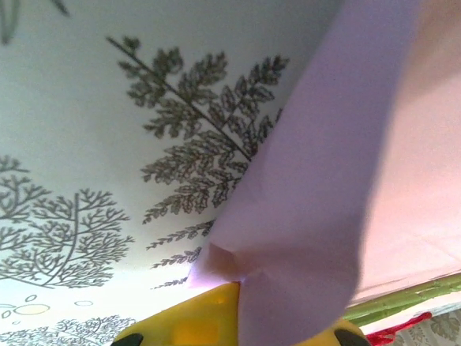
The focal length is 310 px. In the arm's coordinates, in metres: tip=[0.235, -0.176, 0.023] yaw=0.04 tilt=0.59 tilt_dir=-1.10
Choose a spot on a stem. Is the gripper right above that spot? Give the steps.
Stem: pixel (112, 41)
Going straight down, the gripper lands at: (228, 266)
Offset right in the image ≈ -0.011 m
Offset up in the image ≈ 0.077 m
Image right, in the arm's axes = (cos(yaw), sin(yaw)) = (cos(0.04), sin(0.04)) = (0.999, 0.040)
Image up, in the arm's axes = (-sin(yaw), cos(yaw)) = (-0.040, 0.999)
Move = offset right × image right + offset up × image up = -0.011 × (0.999, 0.040) + 0.077 × (-0.040, 0.999) = (-0.014, 0.076) m
New position = tip + move = (0.235, -0.176) + (-0.014, 0.076) = (0.221, -0.100) m
Distance to move = √((-0.014)² + 0.076²) = 0.077 m
Lined up (within 0.02 m)? 0.077 ≥ 0.02, so no
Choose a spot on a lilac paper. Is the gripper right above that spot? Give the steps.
Lilac paper: pixel (286, 235)
Going straight down, the gripper lands at: (228, 266)
Offset right in the image ≈ 0.012 m
Offset up in the image ≈ 0.032 m
Image right, in the arm's axes = (cos(yaw), sin(yaw)) = (cos(0.04), sin(0.04)) = (0.999, 0.040)
Image up, in the arm's axes = (-sin(yaw), cos(yaw)) = (-0.040, 0.999)
Move = offset right × image right + offset up × image up = 0.012 × (0.999, 0.040) + 0.032 × (-0.040, 0.999) = (0.011, 0.032) m
New position = tip + move = (0.235, -0.176) + (0.011, 0.032) = (0.246, -0.144) m
Distance to move = √(0.011² + 0.032²) = 0.034 m
Lined up (within 0.02 m)? 0.034 ≥ 0.02, so no
